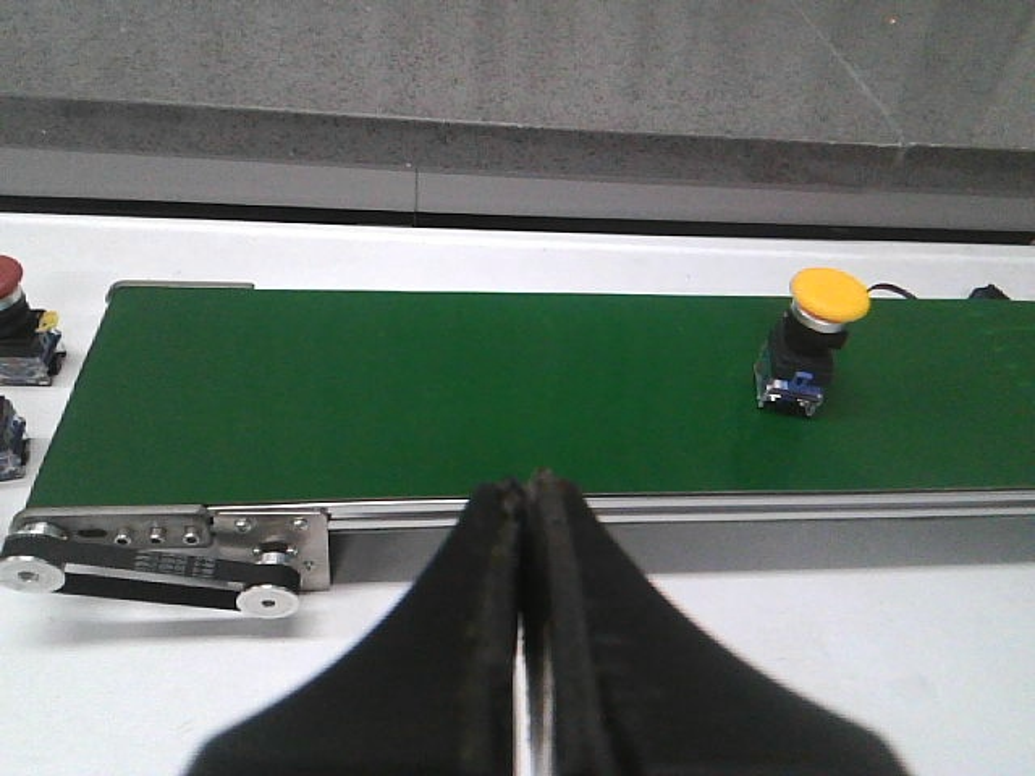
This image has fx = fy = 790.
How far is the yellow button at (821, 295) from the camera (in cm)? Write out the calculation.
Physical size ≈ 3.7 cm
Opposite edges: (793, 295), (867, 295)
Apparent size = 867 − 793 = 74 px
Distance = focal length × physical size / apparent size = 790 × 3.7 / 74 = 39.5 cm
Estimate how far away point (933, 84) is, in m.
0.702
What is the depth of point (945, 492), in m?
0.398
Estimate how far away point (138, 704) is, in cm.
35.6
